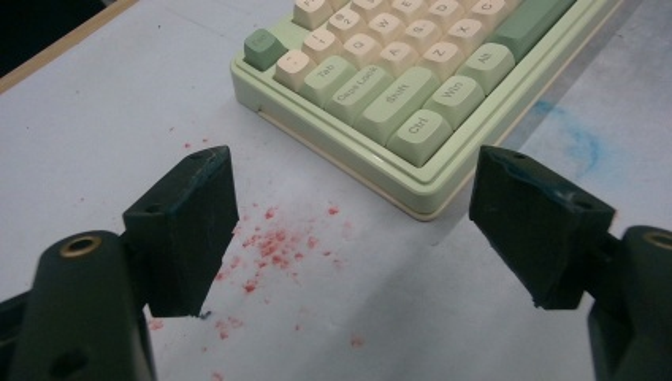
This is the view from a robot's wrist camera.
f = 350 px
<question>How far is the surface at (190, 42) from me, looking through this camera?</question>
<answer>11.0in.</answer>
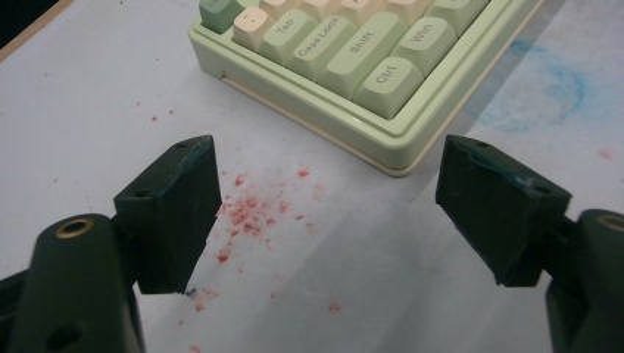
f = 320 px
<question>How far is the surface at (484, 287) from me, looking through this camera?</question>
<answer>4.1in.</answer>
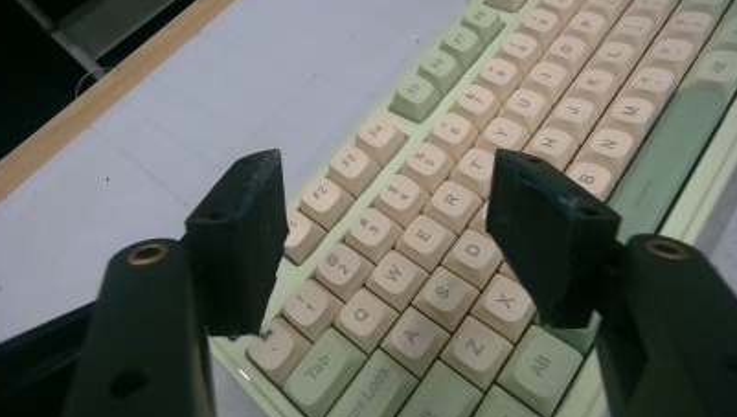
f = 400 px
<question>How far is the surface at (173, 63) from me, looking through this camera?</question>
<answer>13.1in.</answer>
